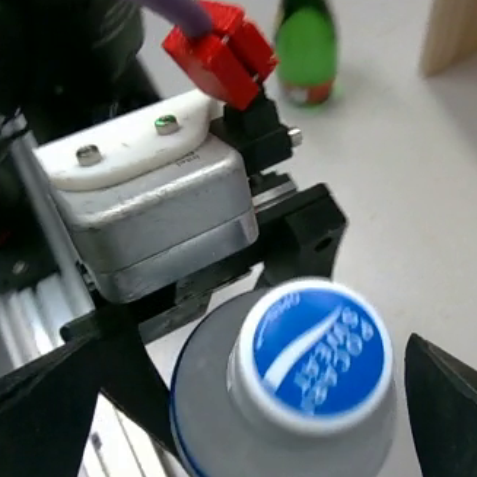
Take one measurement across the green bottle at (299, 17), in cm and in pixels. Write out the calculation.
Real size ≈ 5.1 cm
Endpoints: (277, 19), (331, 16)
Size in the image = √((331 - 277)² + (19 - 16)²) = 54 px
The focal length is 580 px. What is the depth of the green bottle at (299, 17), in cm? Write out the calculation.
Depth = focal length · real size / size in the image = 580 · 5.1 / 54 = 54.8 cm
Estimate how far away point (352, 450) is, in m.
0.126
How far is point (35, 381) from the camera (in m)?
0.111
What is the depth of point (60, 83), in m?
0.199
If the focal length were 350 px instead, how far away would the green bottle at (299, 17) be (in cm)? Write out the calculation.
Depth = focal length · real size / size in the image = 350 · 5.1 / 54 = 33.1 cm
